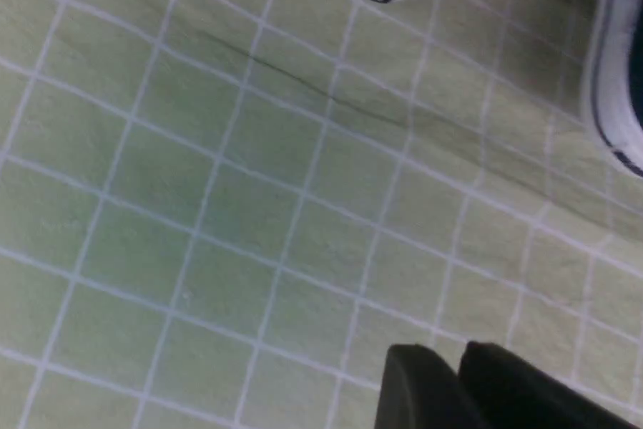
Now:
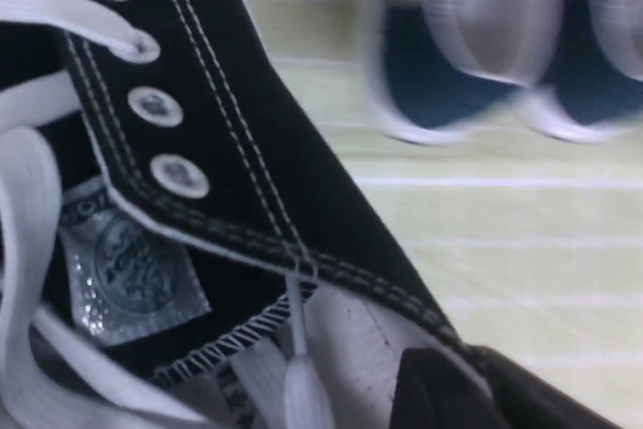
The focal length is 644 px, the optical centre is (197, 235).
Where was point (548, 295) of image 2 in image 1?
out of view
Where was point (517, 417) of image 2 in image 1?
on the gripper
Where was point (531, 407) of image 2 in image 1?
on the gripper
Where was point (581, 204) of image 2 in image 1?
out of view
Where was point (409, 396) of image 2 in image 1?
on the gripper
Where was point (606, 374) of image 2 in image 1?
out of view
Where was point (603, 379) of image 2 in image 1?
out of view
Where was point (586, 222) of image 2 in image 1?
out of view
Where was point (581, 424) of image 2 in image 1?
on the gripper
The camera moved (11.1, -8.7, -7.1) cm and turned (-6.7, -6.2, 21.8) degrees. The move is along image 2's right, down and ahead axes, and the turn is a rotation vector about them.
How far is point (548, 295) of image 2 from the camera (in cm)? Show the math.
Match in image 1: out of view, so can't triangulate
Depth by eye ≈ 43.1 cm
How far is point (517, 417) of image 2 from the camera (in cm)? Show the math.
Match in image 1: it moves with the camera, so can't triangulate
Depth by eye ≈ 9.3 cm
